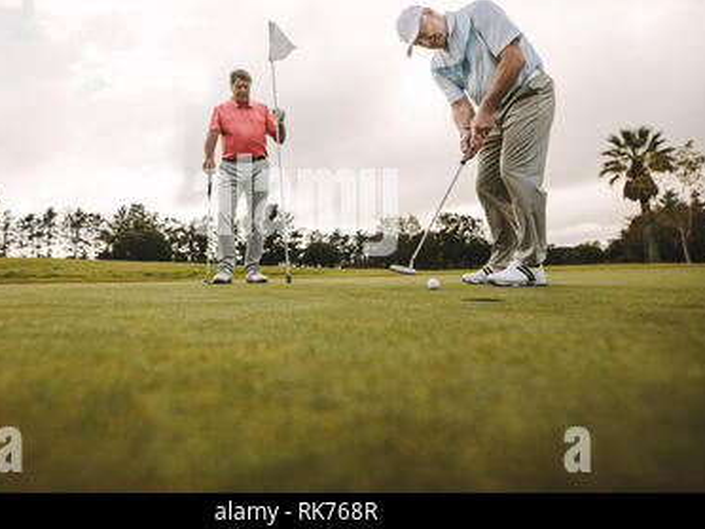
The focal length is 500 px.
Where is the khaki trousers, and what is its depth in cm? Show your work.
Position in the image: (518, 175)
Opposite edges: (503, 268), (527, 80)
Span in the image = sqrt((527 - 503)^2 + (268 - 80)^2) = 190 px
Actual span: about 99.1 cm
Depth = focal length * actual span / span in the image = 500 * 99.1 / 190 = 260.8 cm
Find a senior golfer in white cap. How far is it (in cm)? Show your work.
Position in the image: (495, 126)
Opposite edges: (465, 8), (533, 285)
Span in the image = sqrt((533 - 465)^2 + (285 - 8)^2) = 285 px
Actual span: about 150.0 cm
Depth = focal length * actual span / span in the image = 500 * 150.0 / 285 = 263.2 cm
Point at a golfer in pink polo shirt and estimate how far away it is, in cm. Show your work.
Position in the image: (241, 171)
Opposite edges: (230, 283), (245, 71)
Span in the image = sqrt((245 - 230)^2 + (283 - 71)^2) = 213 px
Actual span: about 160.4 cm
Depth = focal length * actual span / span in the image = 500 * 160.4 / 213 = 376.5 cm
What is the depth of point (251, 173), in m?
3.793
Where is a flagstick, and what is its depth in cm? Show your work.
Position in the image: (281, 181)
Opposite edges: (271, 61), (289, 283)
Span in the image = sqrt((289 - 271)^2 + (283 - 61)^2) = 223 px
Actual span: about 198.4 cm
Depth = focal length * actual span / span in the image = 500 * 198.4 / 223 = 444.8 cm
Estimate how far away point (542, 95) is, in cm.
261.4
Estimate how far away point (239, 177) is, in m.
3.803
